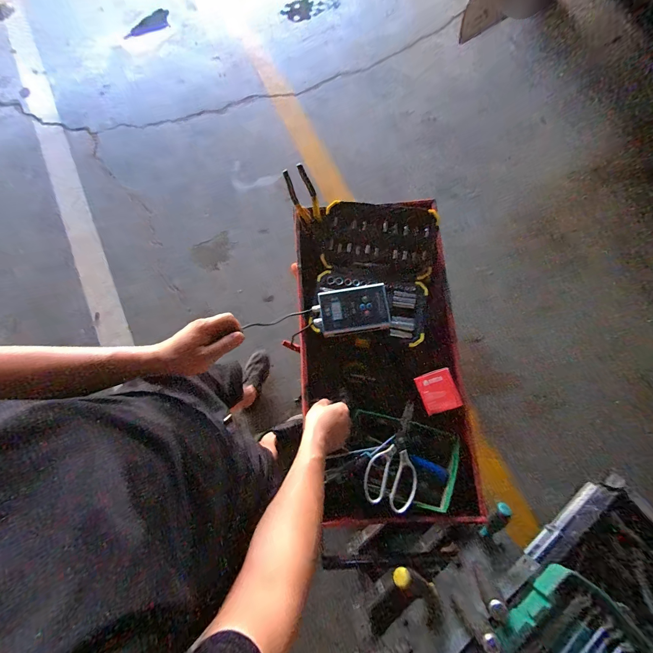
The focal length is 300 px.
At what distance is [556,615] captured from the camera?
0.434 m

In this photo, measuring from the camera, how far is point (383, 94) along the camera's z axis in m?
1.716

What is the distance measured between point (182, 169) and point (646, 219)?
6.976ft

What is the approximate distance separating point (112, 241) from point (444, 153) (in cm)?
188.1

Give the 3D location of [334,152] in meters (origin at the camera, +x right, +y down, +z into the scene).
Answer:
(0.046, -1.033, 1.796)

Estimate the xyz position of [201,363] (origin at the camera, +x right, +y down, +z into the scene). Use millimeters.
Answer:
(-178, 52, 429)

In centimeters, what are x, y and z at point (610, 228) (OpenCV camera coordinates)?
(108.6, -37.3, 115.2)

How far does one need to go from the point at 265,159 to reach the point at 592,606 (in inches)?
76.60

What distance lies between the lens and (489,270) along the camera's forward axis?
4.733 ft

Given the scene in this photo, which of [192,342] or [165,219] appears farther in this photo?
[165,219]

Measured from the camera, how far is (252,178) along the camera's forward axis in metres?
1.653

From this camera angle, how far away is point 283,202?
5.090 ft

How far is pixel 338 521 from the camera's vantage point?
56.6cm

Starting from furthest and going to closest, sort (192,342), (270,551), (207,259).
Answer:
(207,259) > (192,342) > (270,551)

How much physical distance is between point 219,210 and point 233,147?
42.6 centimetres

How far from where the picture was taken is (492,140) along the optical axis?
5.107ft

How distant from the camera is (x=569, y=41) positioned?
4.409 ft

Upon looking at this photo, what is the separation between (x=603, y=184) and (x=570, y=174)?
0.479 feet

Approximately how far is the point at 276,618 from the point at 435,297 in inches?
23.38

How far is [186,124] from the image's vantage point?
1.742 metres

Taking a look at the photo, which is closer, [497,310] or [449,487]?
[449,487]

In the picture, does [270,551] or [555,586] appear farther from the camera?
[555,586]

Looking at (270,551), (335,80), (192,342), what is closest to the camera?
(270,551)
